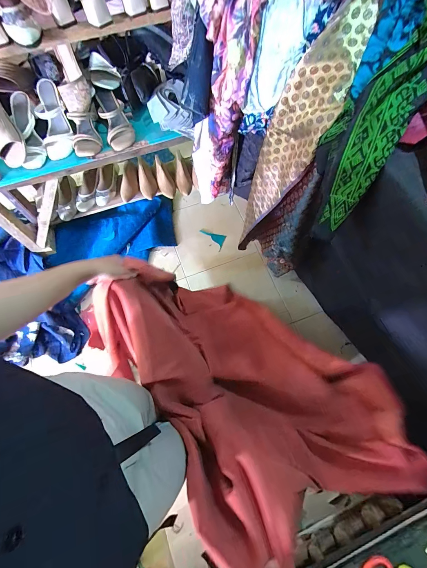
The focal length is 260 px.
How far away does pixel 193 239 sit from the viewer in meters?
1.415

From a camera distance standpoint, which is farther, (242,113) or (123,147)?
(123,147)

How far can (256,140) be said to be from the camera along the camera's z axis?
71.8 cm

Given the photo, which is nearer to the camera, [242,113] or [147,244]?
[242,113]

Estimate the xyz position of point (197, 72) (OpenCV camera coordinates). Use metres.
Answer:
(-0.036, -0.475, 0.589)

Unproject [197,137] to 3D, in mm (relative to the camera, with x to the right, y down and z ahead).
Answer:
(-44, -410, 736)

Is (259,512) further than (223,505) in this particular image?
No

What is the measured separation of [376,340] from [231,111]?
733 millimetres

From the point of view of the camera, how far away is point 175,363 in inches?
26.36

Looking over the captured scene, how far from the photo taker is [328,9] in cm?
47.1

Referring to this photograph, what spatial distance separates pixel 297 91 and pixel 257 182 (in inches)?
9.03

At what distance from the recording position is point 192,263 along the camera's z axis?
139.0cm

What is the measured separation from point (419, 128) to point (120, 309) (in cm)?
64.7

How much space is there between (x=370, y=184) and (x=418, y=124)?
113mm

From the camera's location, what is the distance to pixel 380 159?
440 millimetres

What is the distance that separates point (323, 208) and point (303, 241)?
1.528ft

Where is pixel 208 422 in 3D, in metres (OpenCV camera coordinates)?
(-0.012, 0.360, 0.682)

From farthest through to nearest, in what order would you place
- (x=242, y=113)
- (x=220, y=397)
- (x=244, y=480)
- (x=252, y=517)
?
(x=220, y=397), (x=242, y=113), (x=244, y=480), (x=252, y=517)

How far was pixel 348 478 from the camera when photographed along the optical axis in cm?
65.9

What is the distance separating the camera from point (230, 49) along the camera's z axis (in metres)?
0.544

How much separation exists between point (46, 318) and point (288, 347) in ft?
3.436

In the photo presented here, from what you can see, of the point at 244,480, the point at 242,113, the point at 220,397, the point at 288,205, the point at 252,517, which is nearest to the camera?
the point at 252,517

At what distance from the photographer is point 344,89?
487 millimetres
